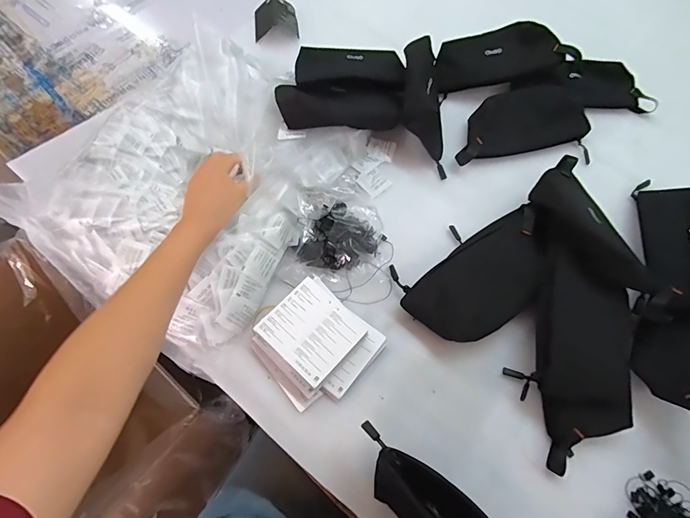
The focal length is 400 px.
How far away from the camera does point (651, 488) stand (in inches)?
16.27

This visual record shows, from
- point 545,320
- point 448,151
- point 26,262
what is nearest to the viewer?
point 545,320

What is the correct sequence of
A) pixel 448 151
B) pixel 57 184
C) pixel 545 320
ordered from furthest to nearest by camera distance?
pixel 448 151, pixel 57 184, pixel 545 320

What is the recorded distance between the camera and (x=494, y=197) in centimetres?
56.6

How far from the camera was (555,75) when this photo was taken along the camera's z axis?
638mm

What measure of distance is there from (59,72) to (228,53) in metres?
0.335

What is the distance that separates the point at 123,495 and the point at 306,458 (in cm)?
31.5

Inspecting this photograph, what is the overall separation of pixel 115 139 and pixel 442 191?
468 millimetres

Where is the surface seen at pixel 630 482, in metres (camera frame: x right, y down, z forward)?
(0.300, 0.234, 0.420)

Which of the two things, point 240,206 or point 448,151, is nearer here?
point 240,206

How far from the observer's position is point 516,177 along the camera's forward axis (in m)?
0.573

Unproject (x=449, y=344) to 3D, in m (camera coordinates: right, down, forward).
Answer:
(0.126, 0.103, 0.486)

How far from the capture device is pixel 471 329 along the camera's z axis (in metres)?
0.469

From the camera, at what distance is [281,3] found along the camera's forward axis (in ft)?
2.462

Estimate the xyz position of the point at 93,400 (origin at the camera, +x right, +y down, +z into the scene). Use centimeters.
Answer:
(-19.5, 10.9, 31.0)

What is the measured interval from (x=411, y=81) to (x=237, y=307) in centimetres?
39.9

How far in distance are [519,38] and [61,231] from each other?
2.353 feet

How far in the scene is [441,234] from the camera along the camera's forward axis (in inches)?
21.62

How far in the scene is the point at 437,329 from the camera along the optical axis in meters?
0.480

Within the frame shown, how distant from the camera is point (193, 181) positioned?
49.8cm

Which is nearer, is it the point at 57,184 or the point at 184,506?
the point at 57,184

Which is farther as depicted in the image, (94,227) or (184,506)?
(184,506)

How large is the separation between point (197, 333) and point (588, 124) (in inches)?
25.25
